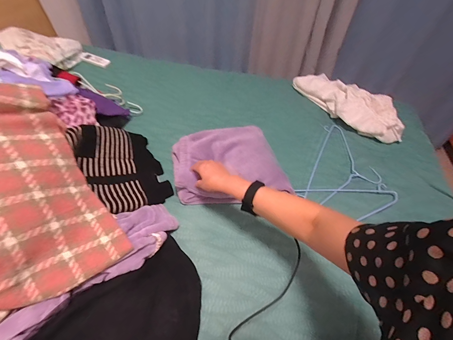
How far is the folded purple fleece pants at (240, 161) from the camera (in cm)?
72.8
